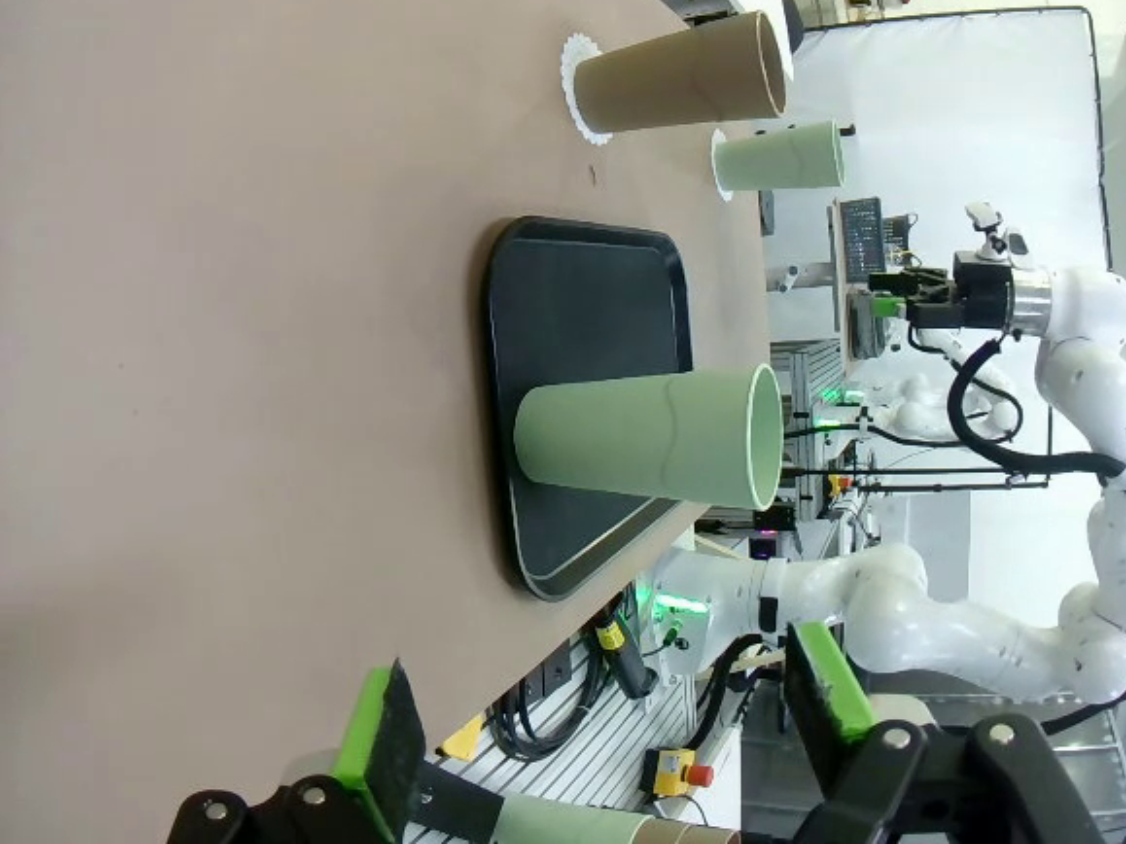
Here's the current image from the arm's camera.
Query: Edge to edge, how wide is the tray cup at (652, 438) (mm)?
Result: I'd put it at 72 mm.
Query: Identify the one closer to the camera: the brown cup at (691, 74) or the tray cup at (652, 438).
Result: The tray cup is nearer.
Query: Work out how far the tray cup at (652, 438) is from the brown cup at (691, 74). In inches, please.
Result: 11.0 in
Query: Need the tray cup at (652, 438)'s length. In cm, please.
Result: 17.4 cm or so.
